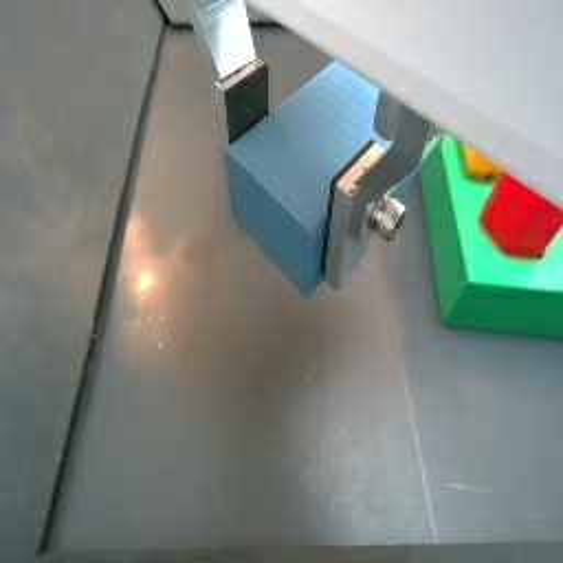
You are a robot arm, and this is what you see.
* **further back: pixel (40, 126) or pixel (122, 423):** pixel (40, 126)
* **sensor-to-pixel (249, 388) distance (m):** 0.26
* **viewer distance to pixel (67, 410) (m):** 0.24
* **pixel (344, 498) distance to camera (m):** 0.23
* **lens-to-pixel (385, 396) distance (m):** 0.26
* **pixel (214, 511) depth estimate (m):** 0.23
